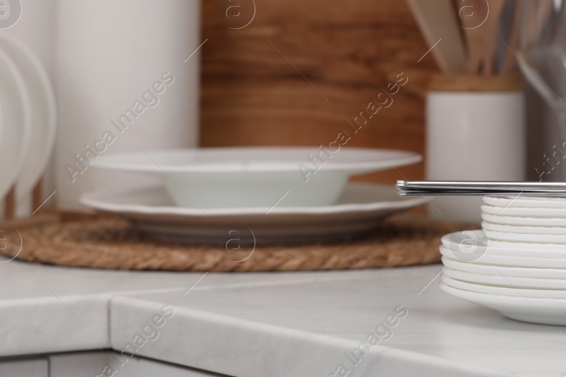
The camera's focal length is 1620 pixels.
1. Which one is more distant from the lens: the white bowl at pixel (257,174) or the spot at pixel (222,349)?
The white bowl at pixel (257,174)
2. Depth to the spot at pixel (160,316), please.
1.1 m
3. What's the distance from my viewpoint to the woven rattan placemat at pixel (161,254)?
1.3 m
4. Find the distance between the plate under bowl at pixel (254,222) and the camera.
1.3 m
